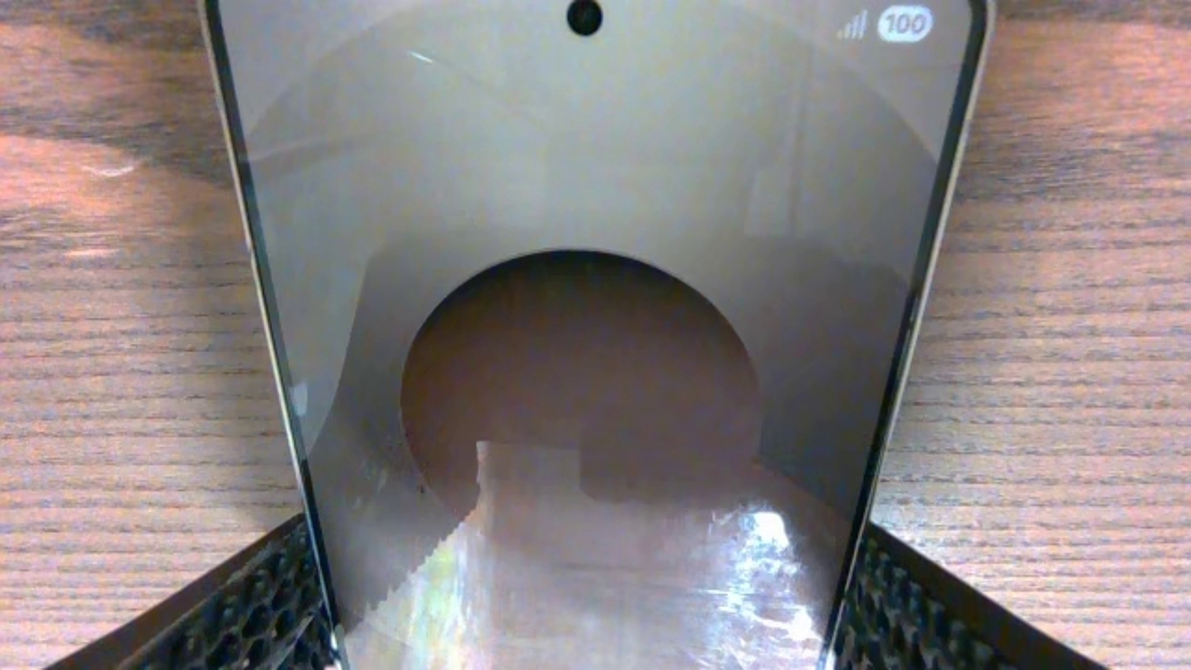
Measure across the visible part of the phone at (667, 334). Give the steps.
Real size ≈ 8.6 cm
Edge pixels: (268, 334), (914, 334)
Size in pixels = 914 − 268 = 646 px
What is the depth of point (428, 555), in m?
0.095
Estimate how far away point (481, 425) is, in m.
0.086
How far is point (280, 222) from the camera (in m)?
0.074
